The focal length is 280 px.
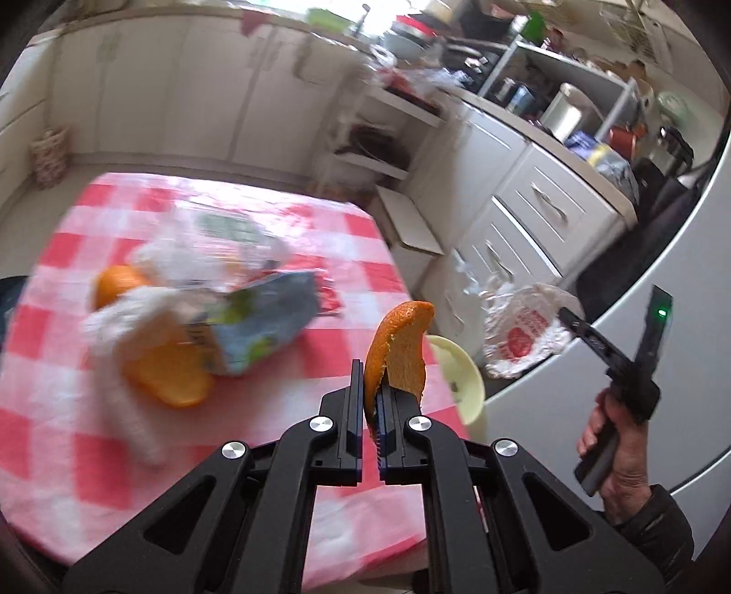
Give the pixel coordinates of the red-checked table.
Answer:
(55, 438)

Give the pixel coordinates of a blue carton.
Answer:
(270,329)

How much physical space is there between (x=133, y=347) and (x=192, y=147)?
48.06 inches

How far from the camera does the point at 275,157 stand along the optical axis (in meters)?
1.12

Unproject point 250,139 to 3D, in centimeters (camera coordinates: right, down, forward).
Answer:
(-49.0, -68.4, 101.4)

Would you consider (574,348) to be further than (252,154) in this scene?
No

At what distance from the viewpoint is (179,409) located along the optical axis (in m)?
0.17

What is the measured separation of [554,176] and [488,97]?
67.5 cm

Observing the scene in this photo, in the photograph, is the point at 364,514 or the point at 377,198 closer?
the point at 364,514

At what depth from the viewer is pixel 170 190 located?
1.029ft

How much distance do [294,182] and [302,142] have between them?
21.4 cm

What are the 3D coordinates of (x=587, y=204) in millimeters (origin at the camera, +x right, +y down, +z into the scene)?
(535, -221, 488)

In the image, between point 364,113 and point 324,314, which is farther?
point 364,113

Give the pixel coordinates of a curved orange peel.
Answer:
(399, 347)

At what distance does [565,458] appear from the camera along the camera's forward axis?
1.247 feet

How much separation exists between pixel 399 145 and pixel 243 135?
0.69m

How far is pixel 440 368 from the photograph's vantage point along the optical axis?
321 mm

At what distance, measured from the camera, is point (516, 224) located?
687mm

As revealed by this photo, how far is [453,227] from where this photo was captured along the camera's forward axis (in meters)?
0.91

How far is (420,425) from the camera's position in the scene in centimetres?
7.5
